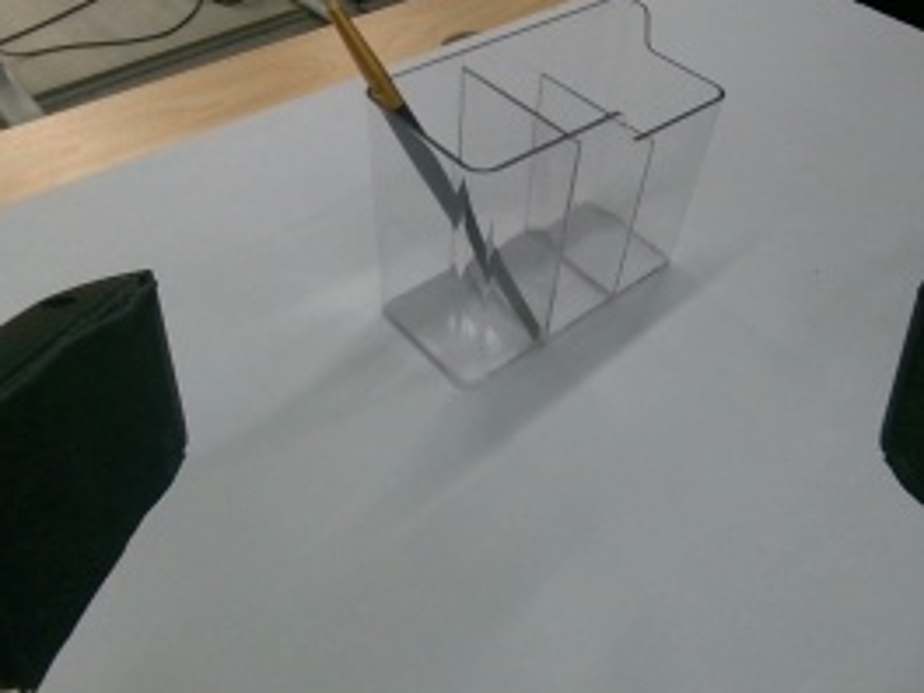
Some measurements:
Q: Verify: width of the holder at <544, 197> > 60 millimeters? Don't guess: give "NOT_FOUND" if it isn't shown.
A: yes
